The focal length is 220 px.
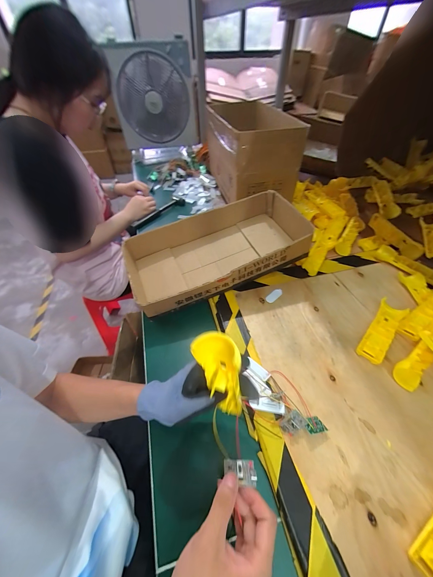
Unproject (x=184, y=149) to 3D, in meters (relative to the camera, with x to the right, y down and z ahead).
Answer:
(-0.169, -0.756, 1.224)

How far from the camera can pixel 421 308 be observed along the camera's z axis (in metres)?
0.46

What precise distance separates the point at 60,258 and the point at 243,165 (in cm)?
67.3

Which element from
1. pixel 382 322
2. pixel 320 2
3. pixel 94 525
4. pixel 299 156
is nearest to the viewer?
pixel 94 525

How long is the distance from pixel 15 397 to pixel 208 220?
1.725ft

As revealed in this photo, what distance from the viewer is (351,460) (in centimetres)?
30.9

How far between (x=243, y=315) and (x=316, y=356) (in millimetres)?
166

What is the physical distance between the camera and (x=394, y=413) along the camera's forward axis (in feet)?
1.15

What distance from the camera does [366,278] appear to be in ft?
1.82

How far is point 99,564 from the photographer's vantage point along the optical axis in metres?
0.29

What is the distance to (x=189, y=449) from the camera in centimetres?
33.7

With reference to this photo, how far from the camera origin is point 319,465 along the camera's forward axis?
1.003 feet

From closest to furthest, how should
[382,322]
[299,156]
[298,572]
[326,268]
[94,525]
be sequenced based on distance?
1. [298,572]
2. [94,525]
3. [382,322]
4. [326,268]
5. [299,156]

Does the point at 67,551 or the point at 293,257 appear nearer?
the point at 67,551

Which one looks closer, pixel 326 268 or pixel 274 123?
pixel 326 268

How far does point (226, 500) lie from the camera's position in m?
0.22

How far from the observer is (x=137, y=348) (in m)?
0.84

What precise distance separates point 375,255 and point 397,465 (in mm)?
487

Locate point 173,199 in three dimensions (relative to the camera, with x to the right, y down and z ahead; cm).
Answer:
(-16.3, -33.8, 85.8)

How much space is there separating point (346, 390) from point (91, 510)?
43.8 centimetres

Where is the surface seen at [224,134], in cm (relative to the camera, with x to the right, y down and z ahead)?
(2.6, -45.2, 65.8)

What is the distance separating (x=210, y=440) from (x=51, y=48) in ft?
2.96

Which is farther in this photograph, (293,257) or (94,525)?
(293,257)
